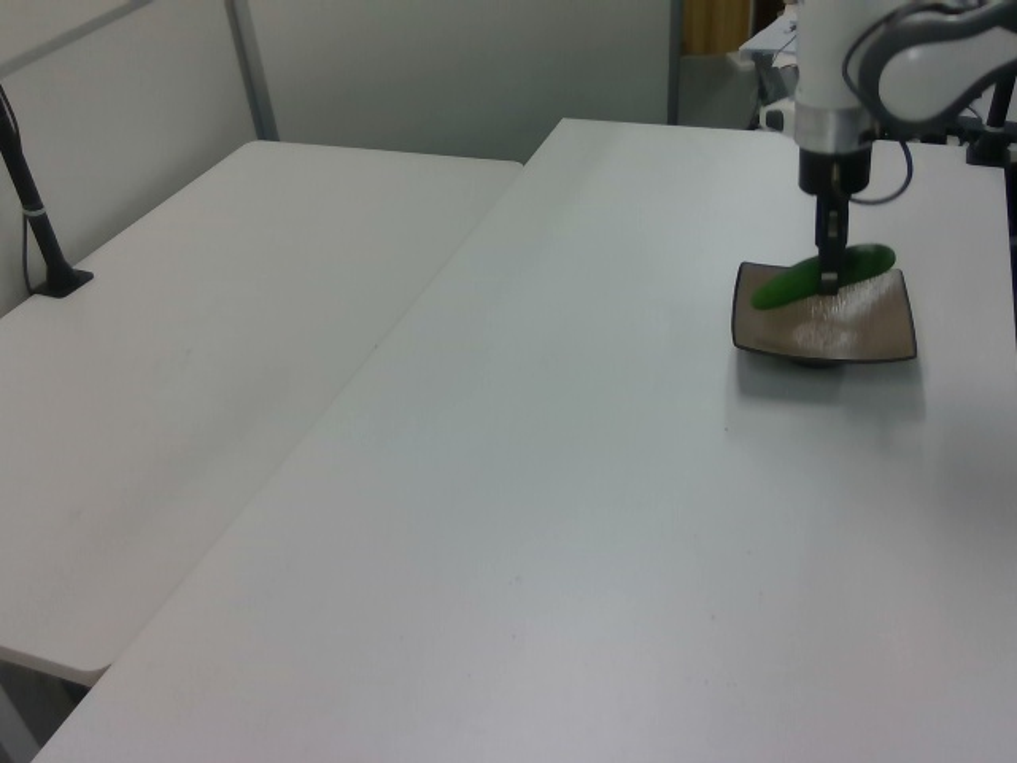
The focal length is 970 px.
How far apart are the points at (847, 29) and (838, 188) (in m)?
0.171
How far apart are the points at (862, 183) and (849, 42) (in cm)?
16.2
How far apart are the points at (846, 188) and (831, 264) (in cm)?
8.8
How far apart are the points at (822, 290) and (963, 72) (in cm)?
33.0
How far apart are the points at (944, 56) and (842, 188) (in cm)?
21.4
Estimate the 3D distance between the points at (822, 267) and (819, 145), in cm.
14.1
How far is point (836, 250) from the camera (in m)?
1.063
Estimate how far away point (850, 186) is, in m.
1.046
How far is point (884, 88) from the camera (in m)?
0.878
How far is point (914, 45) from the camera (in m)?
0.856
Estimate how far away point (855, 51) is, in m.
0.955
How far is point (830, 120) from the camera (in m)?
0.999
